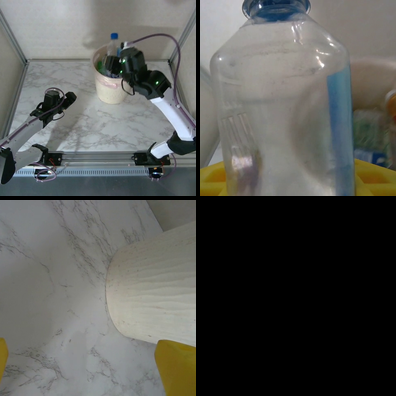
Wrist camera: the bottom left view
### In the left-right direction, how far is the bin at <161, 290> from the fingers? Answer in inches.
right 5in

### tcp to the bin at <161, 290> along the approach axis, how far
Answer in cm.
~14cm

